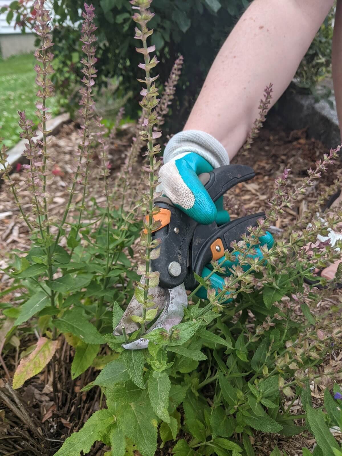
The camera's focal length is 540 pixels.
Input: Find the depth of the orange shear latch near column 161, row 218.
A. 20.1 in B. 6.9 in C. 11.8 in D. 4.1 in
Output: A
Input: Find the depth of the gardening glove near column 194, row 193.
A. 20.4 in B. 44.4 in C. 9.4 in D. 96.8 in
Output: A
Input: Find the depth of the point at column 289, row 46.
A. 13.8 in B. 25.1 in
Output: B
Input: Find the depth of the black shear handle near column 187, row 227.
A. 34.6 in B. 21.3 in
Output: B
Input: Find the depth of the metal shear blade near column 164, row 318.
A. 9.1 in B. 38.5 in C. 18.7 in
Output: C
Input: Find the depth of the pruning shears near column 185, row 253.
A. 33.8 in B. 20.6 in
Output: B
